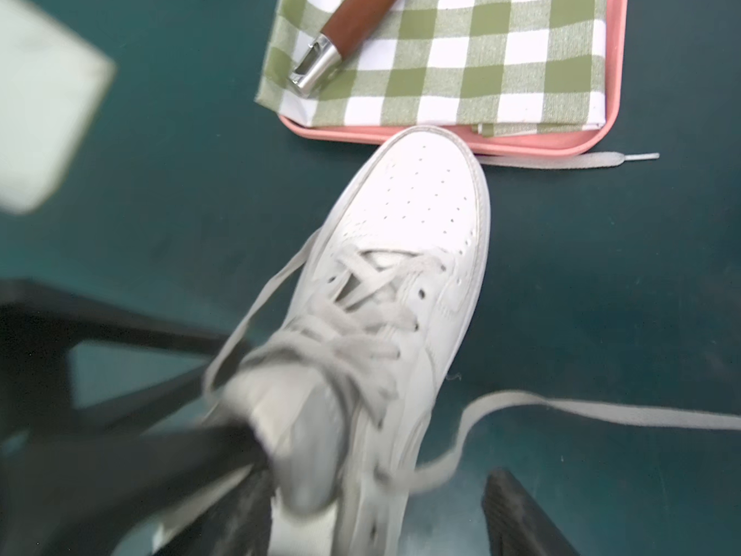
Give the distance from the end effector fingertips to the pink tray at <615, 55>. Tell me briefly.
Around 26.4 centimetres to the pink tray at <615, 55>.
